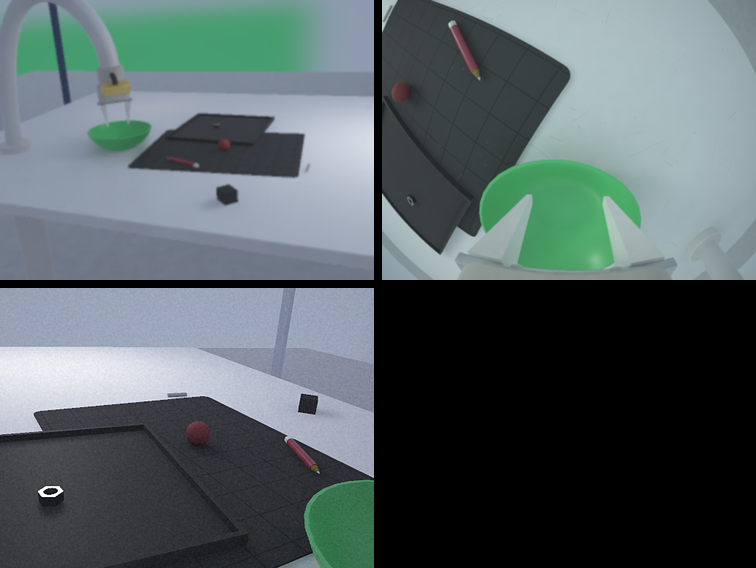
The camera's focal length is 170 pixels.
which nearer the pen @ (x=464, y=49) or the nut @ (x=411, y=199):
The pen
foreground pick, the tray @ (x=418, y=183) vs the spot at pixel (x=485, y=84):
The spot at pixel (x=485, y=84)
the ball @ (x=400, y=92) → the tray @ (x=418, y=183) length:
16.4 cm
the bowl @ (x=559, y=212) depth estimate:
21.4 cm
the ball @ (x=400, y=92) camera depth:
15.6 cm
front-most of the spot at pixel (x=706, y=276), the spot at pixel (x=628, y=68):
The spot at pixel (x=628, y=68)
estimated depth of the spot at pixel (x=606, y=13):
15.6 cm
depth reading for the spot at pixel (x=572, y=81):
17.9 cm
